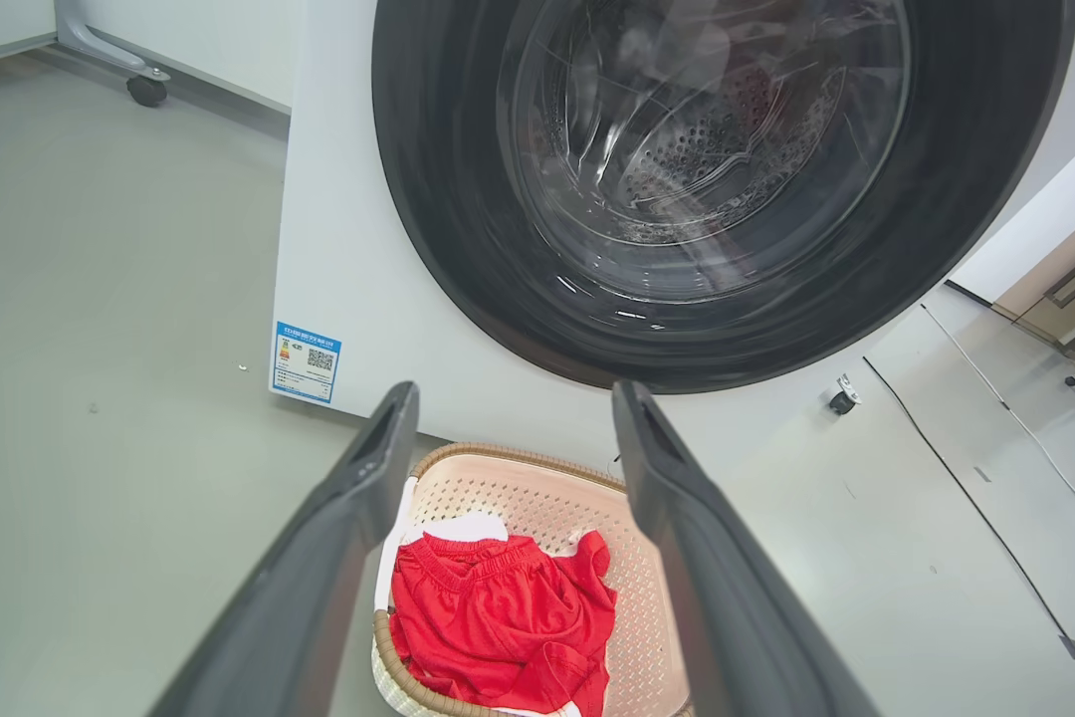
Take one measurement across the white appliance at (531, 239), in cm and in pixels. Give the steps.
True span ≈ 63.6 cm
Endpoints: (281, 239), (976, 239)
Span in pixels = 976 − 281 = 695 px
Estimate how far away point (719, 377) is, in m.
0.517
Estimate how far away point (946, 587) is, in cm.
95.3
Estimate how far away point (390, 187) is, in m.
0.403
